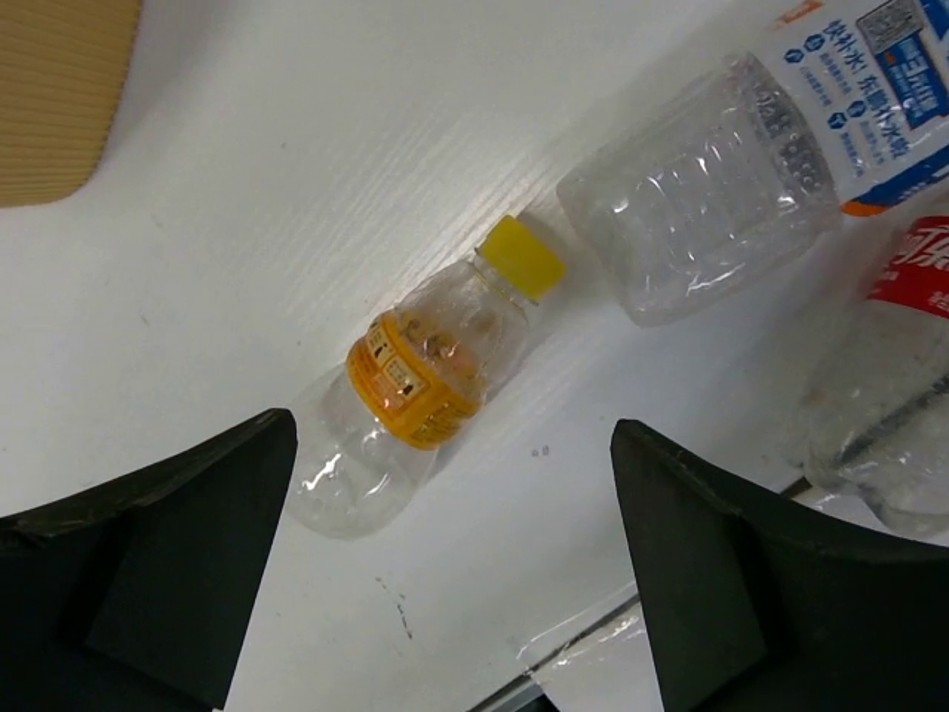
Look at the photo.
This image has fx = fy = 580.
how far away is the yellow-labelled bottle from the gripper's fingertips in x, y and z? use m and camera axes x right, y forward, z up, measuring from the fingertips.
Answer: (-0.031, 0.072, -0.005)
